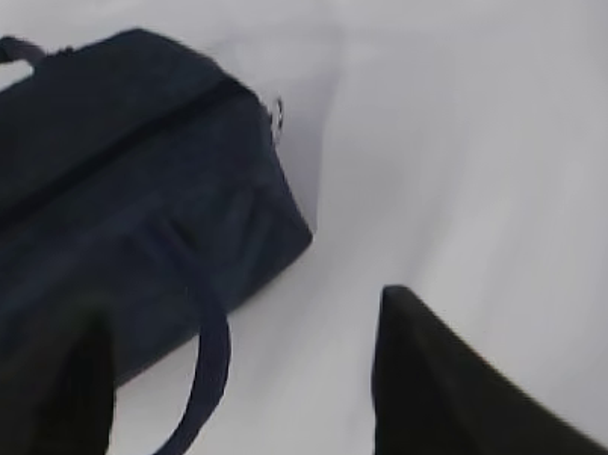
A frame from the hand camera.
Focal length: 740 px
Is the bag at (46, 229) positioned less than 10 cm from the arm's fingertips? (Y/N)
N
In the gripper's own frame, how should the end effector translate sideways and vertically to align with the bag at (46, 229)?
left by 8.1 cm and down by 8.0 cm
